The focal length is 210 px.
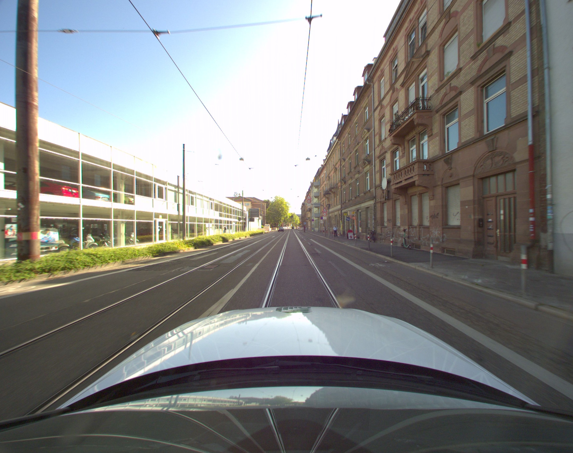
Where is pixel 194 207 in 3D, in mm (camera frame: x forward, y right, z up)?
(27603, -12304, 2233)

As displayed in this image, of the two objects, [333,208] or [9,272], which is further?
[333,208]

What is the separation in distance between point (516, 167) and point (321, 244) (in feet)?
43.0

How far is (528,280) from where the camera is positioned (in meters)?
5.57

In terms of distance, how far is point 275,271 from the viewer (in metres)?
7.23

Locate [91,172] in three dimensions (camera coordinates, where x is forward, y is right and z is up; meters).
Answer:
(16.83, -15.59, 4.09)

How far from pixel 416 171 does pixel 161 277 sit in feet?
41.5

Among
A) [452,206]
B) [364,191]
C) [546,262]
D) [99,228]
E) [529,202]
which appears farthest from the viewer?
[99,228]

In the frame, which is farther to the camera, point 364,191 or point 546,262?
point 364,191

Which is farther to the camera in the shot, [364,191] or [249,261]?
[364,191]

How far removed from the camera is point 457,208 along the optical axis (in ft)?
33.4

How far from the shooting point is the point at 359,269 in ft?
25.4

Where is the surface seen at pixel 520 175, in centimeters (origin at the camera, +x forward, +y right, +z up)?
(713, 764, 165)

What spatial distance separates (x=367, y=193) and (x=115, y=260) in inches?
785

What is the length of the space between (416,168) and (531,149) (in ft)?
16.1

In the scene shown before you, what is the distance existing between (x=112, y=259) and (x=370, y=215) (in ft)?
63.0

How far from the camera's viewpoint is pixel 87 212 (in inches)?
563

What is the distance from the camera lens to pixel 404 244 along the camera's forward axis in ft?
44.6

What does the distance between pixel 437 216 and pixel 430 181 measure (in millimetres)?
1862

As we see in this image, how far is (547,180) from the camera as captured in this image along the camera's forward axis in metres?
6.27

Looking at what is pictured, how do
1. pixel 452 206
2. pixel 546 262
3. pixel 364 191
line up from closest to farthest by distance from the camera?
1. pixel 546 262
2. pixel 452 206
3. pixel 364 191

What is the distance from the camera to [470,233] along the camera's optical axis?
9.15 metres

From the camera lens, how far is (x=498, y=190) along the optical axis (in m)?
8.30
